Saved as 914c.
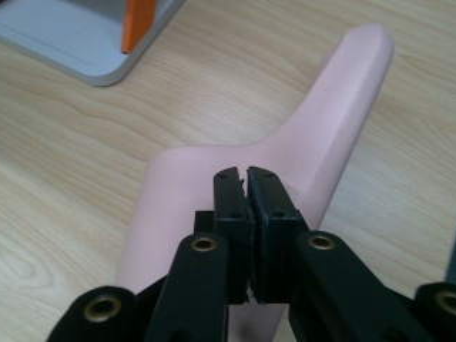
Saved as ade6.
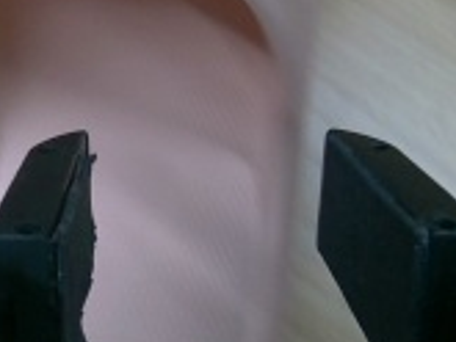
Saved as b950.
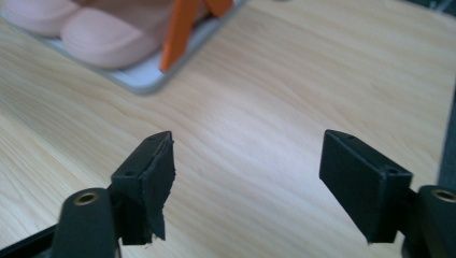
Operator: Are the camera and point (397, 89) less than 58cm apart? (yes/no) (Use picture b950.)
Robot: yes
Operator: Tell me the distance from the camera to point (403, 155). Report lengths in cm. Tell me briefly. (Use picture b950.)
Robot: Somewhere near 22.0cm.
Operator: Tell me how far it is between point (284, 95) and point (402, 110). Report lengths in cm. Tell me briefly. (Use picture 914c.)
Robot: Around 9.5cm.
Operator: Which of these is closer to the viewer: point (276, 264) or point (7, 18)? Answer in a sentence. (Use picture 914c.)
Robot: That's point (276, 264).
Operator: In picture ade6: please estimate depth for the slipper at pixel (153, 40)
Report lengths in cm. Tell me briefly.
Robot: 20.2cm, roughly.
